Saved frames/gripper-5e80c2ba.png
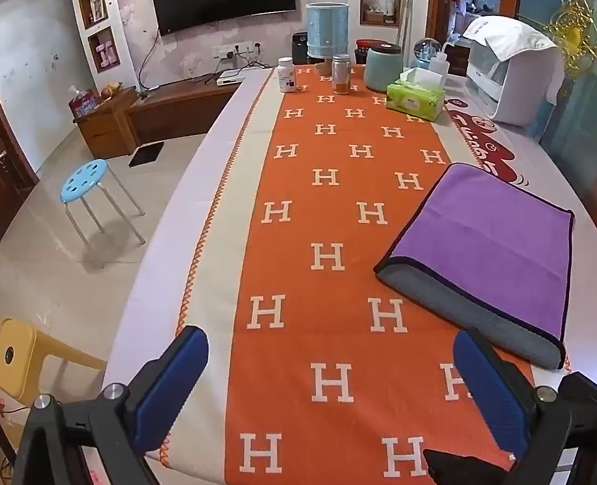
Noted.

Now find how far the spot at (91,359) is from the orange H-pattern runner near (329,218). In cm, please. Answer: approx. 117.7 centimetres
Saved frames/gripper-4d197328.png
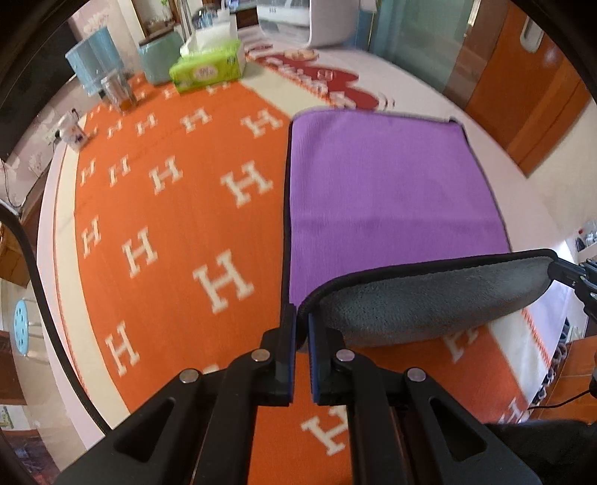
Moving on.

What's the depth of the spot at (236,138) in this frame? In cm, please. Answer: approx. 26.9 centimetres
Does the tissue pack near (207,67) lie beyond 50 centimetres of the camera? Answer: nope
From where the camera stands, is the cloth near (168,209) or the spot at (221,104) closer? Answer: the cloth near (168,209)
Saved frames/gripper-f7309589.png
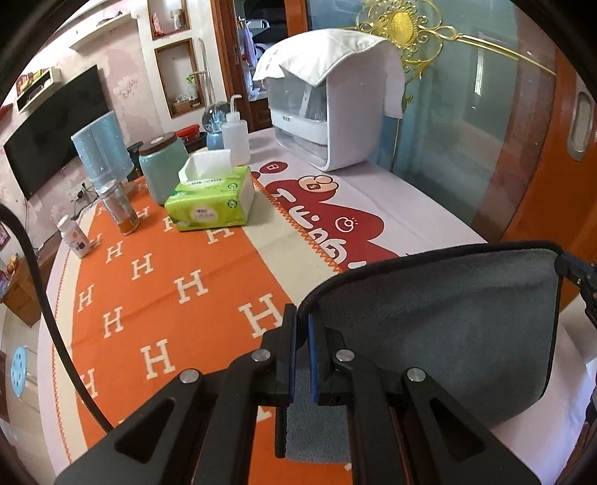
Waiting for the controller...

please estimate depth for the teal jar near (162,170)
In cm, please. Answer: approx. 37.1 centimetres
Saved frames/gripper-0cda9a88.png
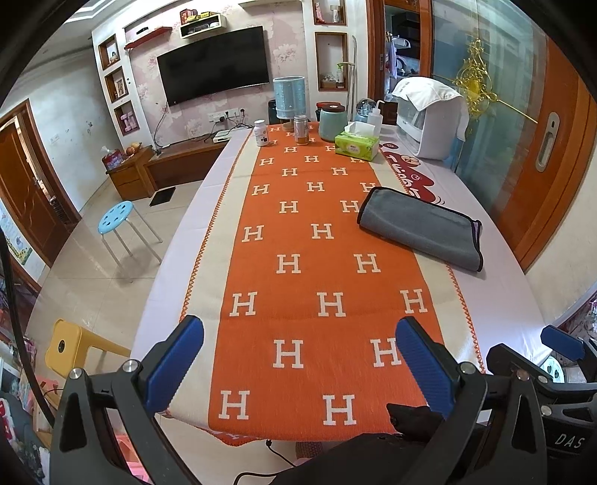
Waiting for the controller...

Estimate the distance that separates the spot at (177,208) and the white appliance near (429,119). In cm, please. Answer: approx. 204.4 centimetres
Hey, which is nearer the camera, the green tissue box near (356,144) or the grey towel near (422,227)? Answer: the grey towel
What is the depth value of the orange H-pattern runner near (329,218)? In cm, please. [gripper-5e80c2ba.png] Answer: approx. 45.7 centimetres
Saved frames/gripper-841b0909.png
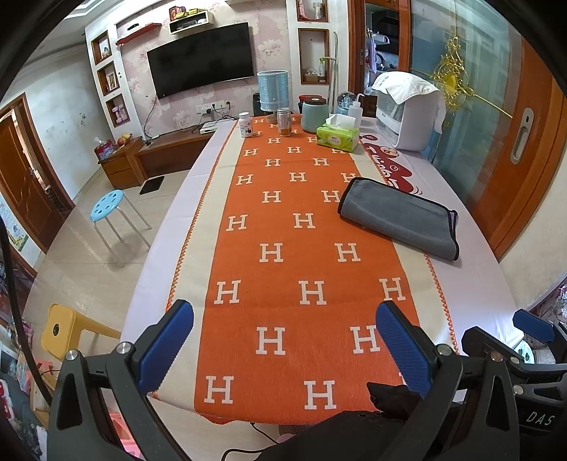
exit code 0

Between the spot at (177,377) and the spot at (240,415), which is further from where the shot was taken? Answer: the spot at (177,377)
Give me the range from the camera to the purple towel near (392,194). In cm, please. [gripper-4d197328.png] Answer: approx. 22.6 centimetres
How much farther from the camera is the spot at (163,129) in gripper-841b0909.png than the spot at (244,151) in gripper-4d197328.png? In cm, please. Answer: 182.6 centimetres
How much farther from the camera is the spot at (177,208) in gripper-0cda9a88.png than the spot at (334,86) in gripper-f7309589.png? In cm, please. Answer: 160.1 centimetres
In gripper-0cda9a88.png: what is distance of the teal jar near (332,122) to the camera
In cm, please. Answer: approx. 74.0 centimetres
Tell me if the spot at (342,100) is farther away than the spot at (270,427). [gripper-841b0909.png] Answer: yep
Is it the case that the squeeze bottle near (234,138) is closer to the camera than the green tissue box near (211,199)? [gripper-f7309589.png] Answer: nope
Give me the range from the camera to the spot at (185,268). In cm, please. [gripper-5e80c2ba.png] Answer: approx. 42.0 centimetres
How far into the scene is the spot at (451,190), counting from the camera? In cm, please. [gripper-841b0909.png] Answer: approx. 54.3 centimetres
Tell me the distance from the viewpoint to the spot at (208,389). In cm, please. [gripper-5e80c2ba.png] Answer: approx. 30.6 centimetres
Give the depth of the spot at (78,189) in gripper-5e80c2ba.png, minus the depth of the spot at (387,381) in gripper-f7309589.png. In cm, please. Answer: 106.7 centimetres
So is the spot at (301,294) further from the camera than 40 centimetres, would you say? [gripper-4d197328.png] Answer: nope
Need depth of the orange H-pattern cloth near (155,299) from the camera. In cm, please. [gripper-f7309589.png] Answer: approx. 27.8 centimetres
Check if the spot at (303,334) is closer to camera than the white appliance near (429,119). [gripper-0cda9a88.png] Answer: yep
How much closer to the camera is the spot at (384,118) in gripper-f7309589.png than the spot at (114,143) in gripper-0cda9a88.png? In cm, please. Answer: 156.5 centimetres
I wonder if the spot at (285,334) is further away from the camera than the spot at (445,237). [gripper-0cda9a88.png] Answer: nope
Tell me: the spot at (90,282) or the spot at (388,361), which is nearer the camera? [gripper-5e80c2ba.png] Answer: the spot at (388,361)
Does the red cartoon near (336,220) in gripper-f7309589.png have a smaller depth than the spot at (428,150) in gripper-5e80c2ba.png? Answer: yep
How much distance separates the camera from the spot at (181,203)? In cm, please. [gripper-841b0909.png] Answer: approx. 55.9 centimetres
